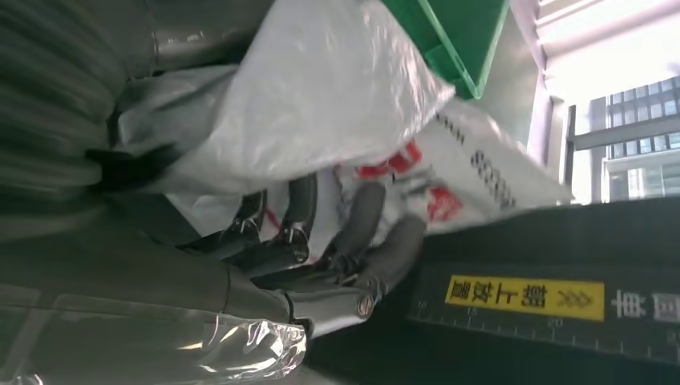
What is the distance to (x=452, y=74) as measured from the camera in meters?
0.570

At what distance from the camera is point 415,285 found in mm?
299

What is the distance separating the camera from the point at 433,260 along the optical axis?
1.028ft

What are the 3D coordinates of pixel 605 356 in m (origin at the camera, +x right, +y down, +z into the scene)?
(0.154, 0.092, 0.197)

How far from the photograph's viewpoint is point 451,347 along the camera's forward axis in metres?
0.242

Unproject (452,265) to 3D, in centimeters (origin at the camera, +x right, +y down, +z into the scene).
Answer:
(9.9, 5.9, 30.0)

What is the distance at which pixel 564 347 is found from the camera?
0.690 feet

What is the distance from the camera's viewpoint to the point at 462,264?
29.7cm

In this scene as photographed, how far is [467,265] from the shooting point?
11.56 inches

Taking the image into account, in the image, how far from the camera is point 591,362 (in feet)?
0.649

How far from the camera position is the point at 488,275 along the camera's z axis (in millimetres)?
276
